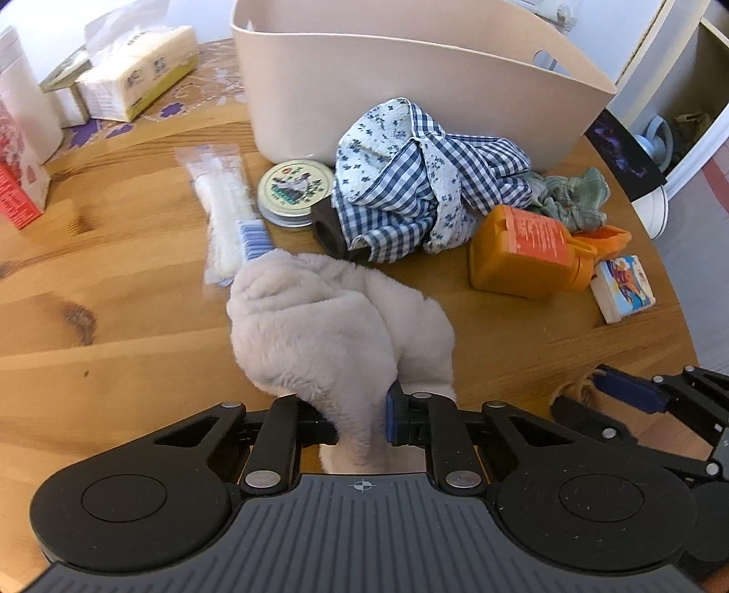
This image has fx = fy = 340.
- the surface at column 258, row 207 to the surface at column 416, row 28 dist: 0.271 meters
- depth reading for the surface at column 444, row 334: 0.159 meters
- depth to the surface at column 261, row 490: 0.057 meters
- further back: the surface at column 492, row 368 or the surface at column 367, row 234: the surface at column 492, row 368
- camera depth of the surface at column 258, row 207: 0.216 meters
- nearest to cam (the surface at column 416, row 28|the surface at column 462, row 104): the surface at column 462, row 104
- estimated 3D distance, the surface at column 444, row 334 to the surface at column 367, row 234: 0.062 meters
